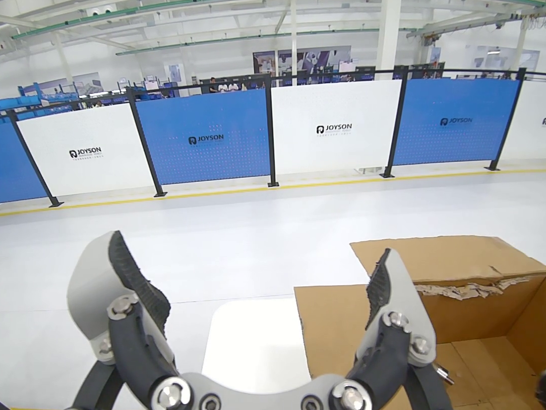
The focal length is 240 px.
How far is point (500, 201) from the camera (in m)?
2.343
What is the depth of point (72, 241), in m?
2.154
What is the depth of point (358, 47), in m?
8.321
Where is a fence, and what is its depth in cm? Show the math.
Location: (338, 133)
Edges: (263, 78), (271, 185)
Size in the image = √((271 - 263)² + (185 - 78)²) = 107 px
True size ≈ 113.7 cm
Depth = focal length × true size / size in the image = 240 × 113.7 / 107 = 255.0 cm
